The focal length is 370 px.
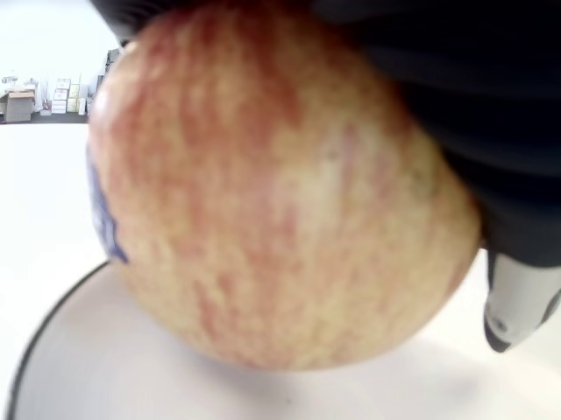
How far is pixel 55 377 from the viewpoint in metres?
0.082

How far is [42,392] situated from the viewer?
74 mm

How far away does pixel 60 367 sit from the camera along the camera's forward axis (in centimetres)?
8.6

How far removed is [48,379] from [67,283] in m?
0.059

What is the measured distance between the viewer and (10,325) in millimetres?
95

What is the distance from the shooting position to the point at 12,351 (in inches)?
3.36

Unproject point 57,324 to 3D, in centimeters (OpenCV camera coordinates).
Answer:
(-7.9, 4.0, 10.6)

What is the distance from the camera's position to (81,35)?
11.928ft

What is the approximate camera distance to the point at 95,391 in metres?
0.084

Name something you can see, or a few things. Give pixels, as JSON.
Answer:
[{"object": "apple", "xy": [271, 210]}]

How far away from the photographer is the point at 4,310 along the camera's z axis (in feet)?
0.332

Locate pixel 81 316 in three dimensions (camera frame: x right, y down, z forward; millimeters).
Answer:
(-73, 39, 115)
